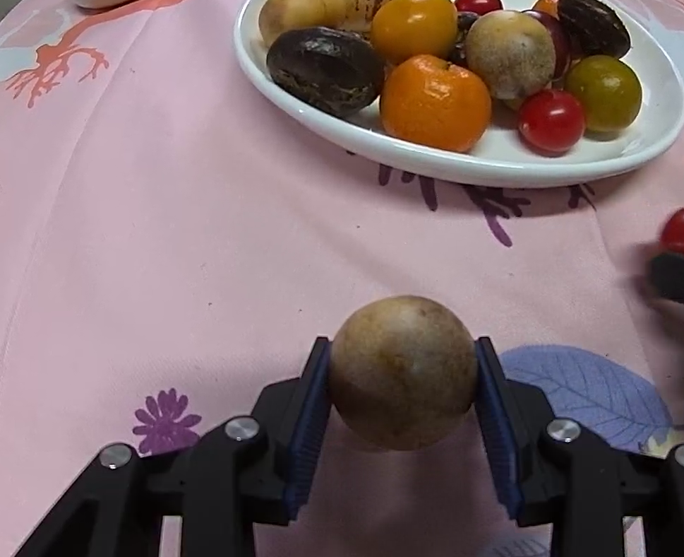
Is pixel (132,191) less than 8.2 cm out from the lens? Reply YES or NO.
NO

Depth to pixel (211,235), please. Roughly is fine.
17 cm

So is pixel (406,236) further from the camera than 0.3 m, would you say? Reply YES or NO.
NO

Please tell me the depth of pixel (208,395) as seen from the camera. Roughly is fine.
14 cm

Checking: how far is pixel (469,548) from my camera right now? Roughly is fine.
11 cm

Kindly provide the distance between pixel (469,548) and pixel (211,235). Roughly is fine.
14 cm

